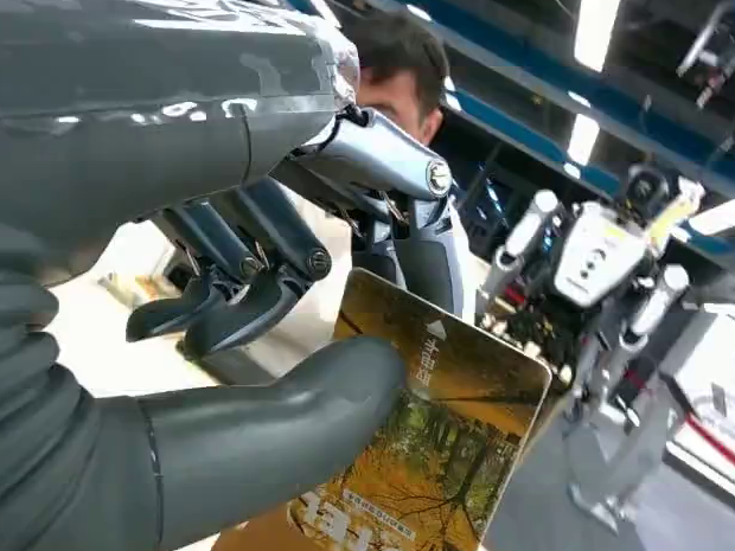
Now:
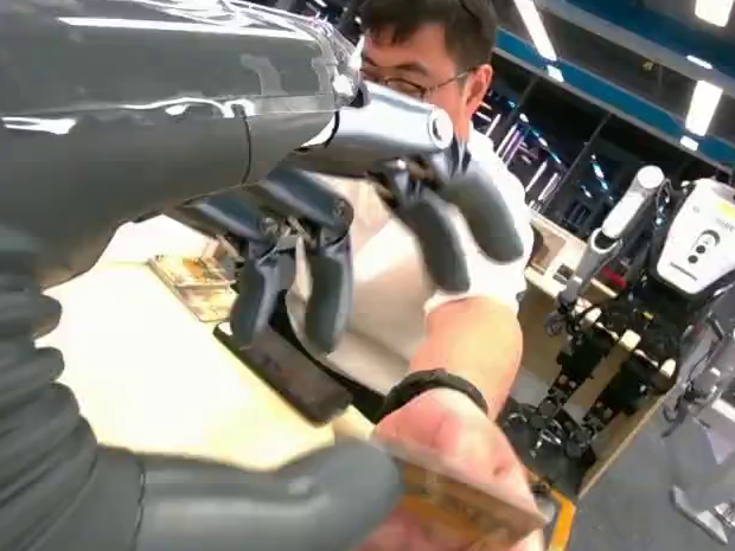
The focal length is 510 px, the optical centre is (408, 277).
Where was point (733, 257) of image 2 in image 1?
[616, 272]
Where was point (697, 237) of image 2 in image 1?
[587, 255]
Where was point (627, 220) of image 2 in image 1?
[527, 240]
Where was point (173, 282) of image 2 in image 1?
[130, 300]
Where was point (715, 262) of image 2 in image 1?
[602, 277]
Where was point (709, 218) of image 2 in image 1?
[597, 238]
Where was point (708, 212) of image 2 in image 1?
[595, 233]
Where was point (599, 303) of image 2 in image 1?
[504, 317]
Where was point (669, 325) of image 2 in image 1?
[567, 334]
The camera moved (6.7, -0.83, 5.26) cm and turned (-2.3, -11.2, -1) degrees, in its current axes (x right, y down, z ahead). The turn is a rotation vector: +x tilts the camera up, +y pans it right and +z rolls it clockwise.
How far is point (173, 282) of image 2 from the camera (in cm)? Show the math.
In image 1: (130, 300)
Lens distortion: small
Corrected for the turn = (130, 300) rotated by (2.3, 11.2, 1) degrees = (248, 275)
Parallax in x = 248 − 173 = 75 px
Pixels from centre = 248 − 408 = -160 px
Depth = (focal length × move right − pixels from centre × move ahead) / parallax = (510 × 6.7 − (-160) × 5.26) / 75 = (3417 − (-841.6)) / 75 = 4258.6 / 75 = 56.8 cm
